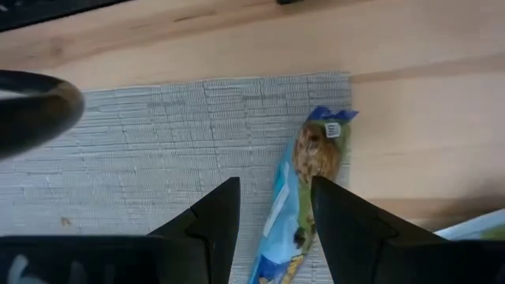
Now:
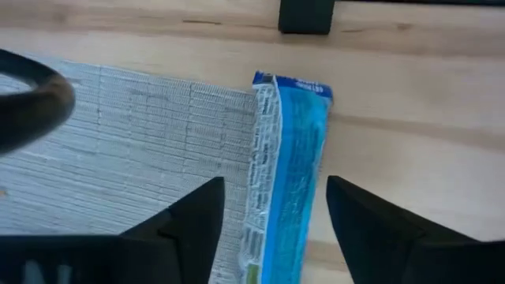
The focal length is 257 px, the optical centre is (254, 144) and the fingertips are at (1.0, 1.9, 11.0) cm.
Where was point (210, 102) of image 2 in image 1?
[226, 95]
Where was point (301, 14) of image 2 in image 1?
out of view
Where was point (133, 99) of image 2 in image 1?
[152, 111]
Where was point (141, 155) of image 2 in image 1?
[175, 161]
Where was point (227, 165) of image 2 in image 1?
[258, 151]
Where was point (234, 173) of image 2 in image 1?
[267, 157]
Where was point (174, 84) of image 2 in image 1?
[187, 87]
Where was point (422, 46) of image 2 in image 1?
out of view
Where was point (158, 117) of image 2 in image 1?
[180, 123]
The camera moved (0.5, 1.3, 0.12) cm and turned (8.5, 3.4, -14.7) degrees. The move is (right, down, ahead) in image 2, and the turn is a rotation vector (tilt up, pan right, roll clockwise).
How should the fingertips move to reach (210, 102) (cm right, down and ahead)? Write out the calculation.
Same point in image 1: (226, 95)
Lens distortion: small
Corrected for the turn = (226, 95) rotated by (-8.5, -3.4, 14.7) degrees = (220, 126)
Parallax in y = 126 - 102 = 24 px
Pixels from centre = 126 - 144 = -18 px
Depth = (focal length * move down - pixels from centre * move ahead) / parallax = (257 * 1.3 - (-18) * 0.12) / 24 = (334.1 - (-2.16)) / 24 = 336.26 / 24 = 14.0 cm
Right of the camera = (x - centre x) * depth / focal length = (210 - 254) * 14.0 / 257 = -2.4 cm
Down from the camera = (y - centre y) * depth / focal length = (102 - 144) * 14.0 / 257 = -2.3 cm
From the fingertips = (right, down, depth) - fingertips = (-2.4, -2.3, 14.0) - (1.0, 1.9, 11.0) = (-3.4, -4.2, 3.0) cm
Would closing now pinch that exact spot? no
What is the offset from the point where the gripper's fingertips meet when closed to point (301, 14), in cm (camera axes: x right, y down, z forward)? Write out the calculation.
Same point in image 1: out of view, so can't triangulate
Depth by eye: about 12.4 cm
Right of the camera = (x - centre x) * depth / focal length = (301 - 254) * 12.4 / 257 = 2.3 cm
Down from the camera = (y - centre y) * depth / focal length = (14 - 144) * 12.4 / 257 = -6.3 cm
From the fingertips = (right, down, depth) - fingertips = (2.3, -6.3, 12.4) - (1.0, 1.9, 11.0) = (1.3, -8.2, 1.4) cm
Would closing now pinch that exact spot? no
